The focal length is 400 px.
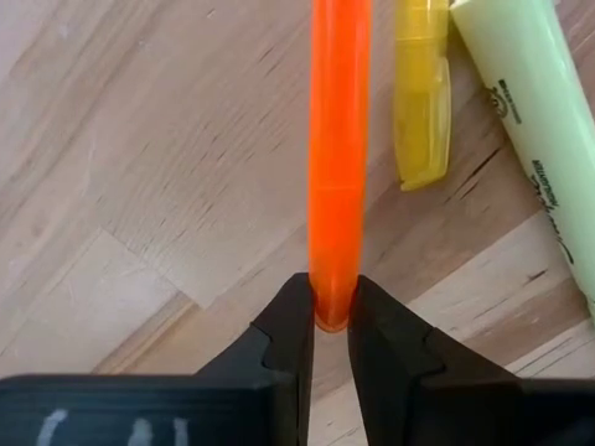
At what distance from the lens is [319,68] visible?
0.260 feet

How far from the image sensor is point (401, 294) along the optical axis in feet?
0.43

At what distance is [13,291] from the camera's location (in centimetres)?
13.7

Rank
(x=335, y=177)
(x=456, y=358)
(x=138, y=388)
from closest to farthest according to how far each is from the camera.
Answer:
(x=138, y=388), (x=456, y=358), (x=335, y=177)

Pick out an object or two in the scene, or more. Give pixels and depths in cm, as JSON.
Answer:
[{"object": "yellow marker", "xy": [420, 100], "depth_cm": 10.1}, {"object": "orange marker", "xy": [339, 148], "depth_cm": 8.3}, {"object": "yellow-green marker", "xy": [555, 174], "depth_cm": 10.1}]

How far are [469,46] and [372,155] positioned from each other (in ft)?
0.12

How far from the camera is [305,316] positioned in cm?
7.9

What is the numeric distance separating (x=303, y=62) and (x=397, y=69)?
25 mm

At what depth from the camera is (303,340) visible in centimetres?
6.9

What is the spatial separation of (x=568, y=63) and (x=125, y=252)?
13.2 cm

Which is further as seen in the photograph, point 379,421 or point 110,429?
point 379,421

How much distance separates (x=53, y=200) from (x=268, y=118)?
72 mm

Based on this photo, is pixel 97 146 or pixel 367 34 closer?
pixel 367 34

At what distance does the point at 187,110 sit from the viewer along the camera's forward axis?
11.3 centimetres

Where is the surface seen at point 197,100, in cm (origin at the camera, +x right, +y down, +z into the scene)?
(-2.8, -3.4, 11.2)

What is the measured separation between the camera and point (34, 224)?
127 millimetres

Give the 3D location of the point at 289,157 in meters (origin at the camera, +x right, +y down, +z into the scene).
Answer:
(-0.002, -0.019, 0.117)

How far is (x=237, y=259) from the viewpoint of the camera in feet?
0.42
